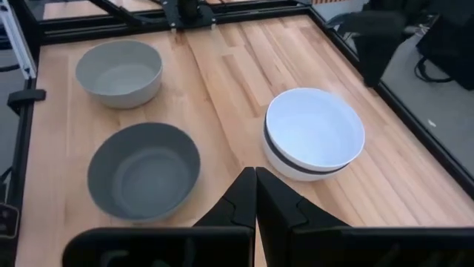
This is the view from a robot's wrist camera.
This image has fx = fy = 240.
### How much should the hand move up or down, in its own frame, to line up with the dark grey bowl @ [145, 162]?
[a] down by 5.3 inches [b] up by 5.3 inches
[a]

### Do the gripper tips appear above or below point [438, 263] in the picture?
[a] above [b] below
[a]

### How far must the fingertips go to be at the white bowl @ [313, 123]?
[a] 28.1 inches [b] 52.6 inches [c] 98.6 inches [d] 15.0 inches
[d]

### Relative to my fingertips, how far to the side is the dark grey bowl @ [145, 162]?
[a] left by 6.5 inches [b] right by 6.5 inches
[a]

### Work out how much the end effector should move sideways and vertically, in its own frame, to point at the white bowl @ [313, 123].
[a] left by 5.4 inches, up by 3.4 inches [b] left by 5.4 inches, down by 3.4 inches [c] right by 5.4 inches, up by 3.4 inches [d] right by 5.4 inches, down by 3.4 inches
[d]

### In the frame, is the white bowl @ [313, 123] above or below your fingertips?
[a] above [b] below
[a]

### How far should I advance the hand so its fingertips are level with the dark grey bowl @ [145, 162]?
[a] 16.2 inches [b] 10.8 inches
[b]

